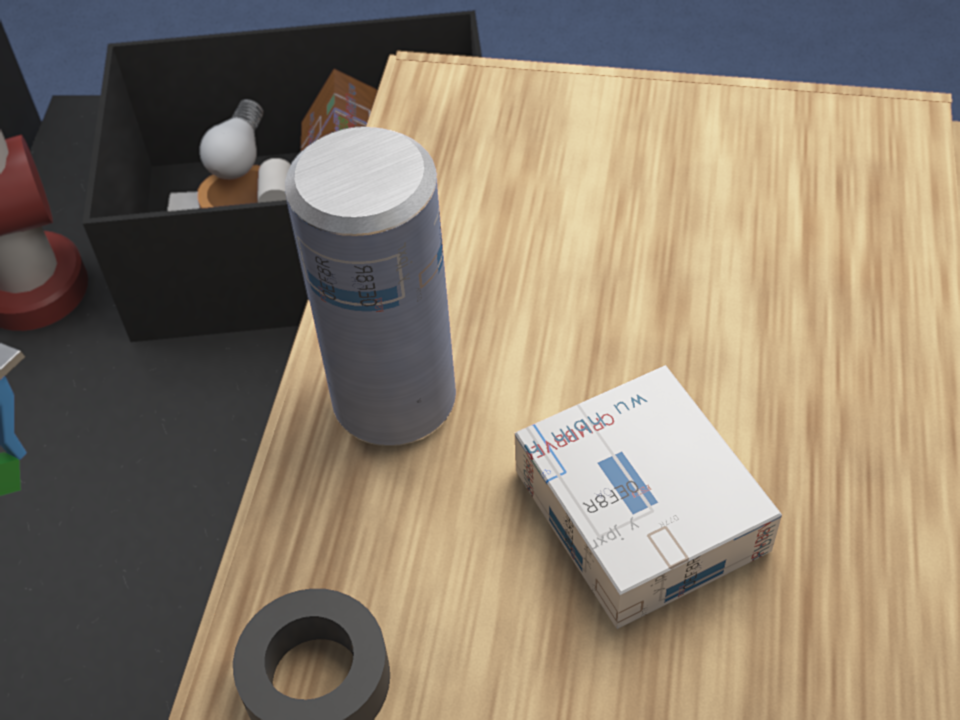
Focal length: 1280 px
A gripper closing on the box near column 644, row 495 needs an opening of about seven centimetres.
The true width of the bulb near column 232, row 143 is five centimetres.
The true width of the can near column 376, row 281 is five centimetres.
